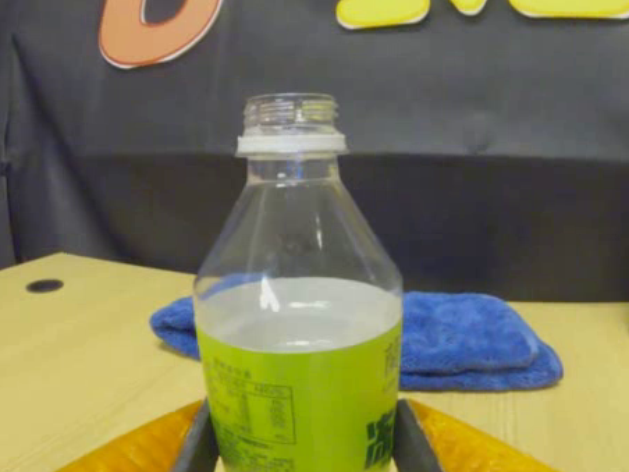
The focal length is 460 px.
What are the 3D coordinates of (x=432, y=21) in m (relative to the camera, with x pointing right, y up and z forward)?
(0.131, 0.267, 0.431)

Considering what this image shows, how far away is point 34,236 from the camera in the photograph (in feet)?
2.733

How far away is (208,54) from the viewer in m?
0.573

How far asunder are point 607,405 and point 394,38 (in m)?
0.460

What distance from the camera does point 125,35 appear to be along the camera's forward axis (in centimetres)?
65.1

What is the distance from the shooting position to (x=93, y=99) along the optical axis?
27.25 inches

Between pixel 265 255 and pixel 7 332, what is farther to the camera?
pixel 7 332

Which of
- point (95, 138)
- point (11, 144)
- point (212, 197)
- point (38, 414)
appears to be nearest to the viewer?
point (38, 414)

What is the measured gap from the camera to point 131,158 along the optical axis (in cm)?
65.4

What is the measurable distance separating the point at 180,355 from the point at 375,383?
0.310 meters

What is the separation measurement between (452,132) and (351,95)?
128 mm

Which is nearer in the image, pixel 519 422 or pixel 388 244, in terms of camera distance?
pixel 519 422

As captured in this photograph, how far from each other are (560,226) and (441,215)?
12.9 centimetres

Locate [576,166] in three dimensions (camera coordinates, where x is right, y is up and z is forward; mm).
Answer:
(260, 75, 384)

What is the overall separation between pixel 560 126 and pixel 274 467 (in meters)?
0.425

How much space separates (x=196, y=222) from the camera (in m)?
0.624

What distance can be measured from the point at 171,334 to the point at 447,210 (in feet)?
1.013

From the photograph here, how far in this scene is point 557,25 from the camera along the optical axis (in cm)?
36.6

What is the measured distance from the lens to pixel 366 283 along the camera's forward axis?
10.6 centimetres

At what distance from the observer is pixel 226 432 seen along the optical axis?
109 millimetres

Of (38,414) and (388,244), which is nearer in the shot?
(38,414)

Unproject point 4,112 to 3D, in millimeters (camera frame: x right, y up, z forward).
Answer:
(-713, 310, 810)

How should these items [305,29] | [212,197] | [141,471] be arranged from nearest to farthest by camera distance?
1. [141,471]
2. [305,29]
3. [212,197]
